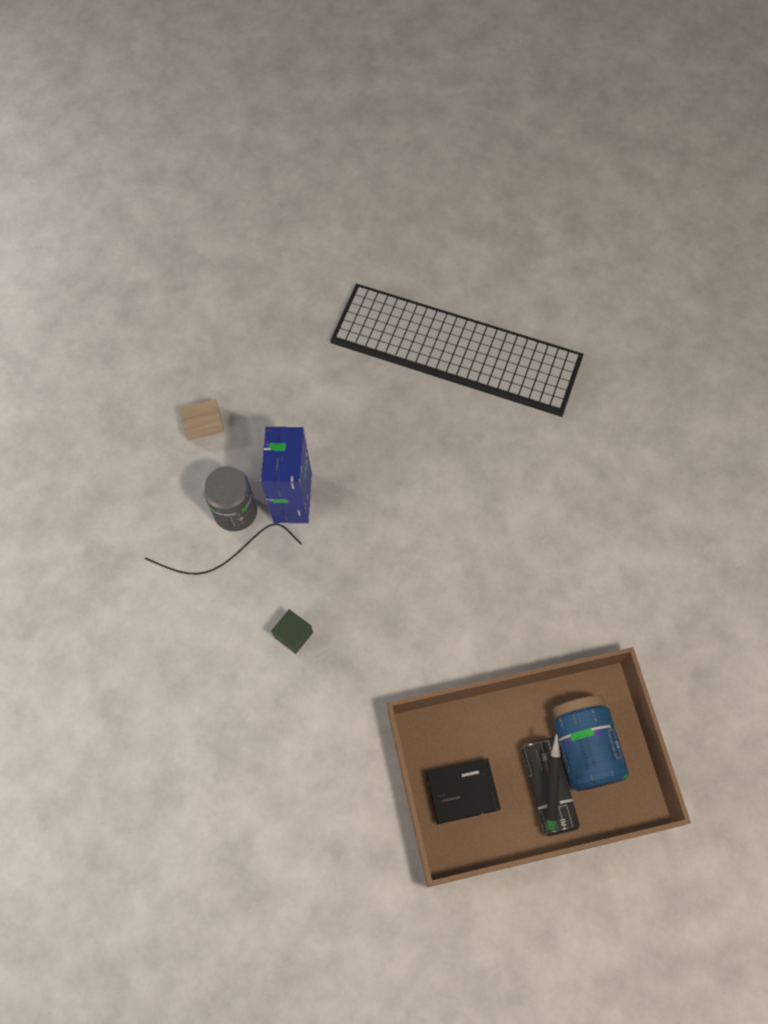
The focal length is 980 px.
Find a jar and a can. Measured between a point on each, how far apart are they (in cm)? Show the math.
Jar: pixel (589, 743), depth ≈ 140.6 cm
Can: pixel (540, 782), depth ≈ 142.2 cm
Difference in the image plane ≈ 9.1 cm
Depth difference = 142.2 − 140.6 = 1.6 cm
Total distance = √(difference in the image plane² + depth difference²) = √(9.1² + 1.6²) = 9.2 cm
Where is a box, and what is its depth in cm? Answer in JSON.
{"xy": [286, 474], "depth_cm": 147.6}
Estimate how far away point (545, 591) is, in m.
1.583
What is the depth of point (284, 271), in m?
1.821
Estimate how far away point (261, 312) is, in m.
1.788
